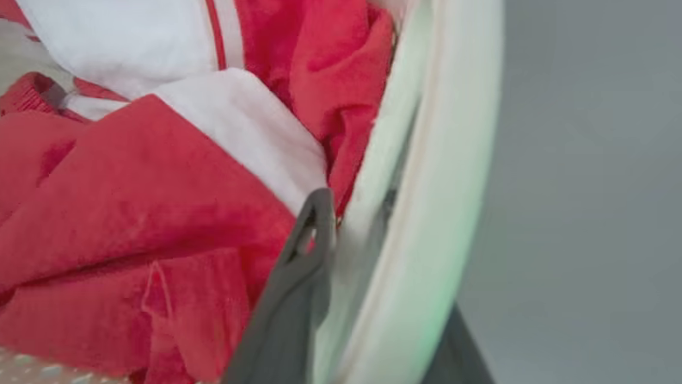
Work out how far point column 521, row 80 is from the camera's viewpoint. No need to be exact.
266 millimetres
Can you tell if point column 612, row 146 is more than 100 millimetres away from the camera?
yes
How far does the camera sit from point column 577, row 101? No need to be exact.
260 millimetres
What's the depth to point column 560, row 10? No need to be exact.
259 millimetres
When you look at this picture and think about how far things are from the camera, which would you say is nearer, point column 214, row 219 or point column 587, row 4?
point column 214, row 219
What's the straight distance from point column 521, row 80 over to point column 214, row 219? No need to be exact.
210 millimetres
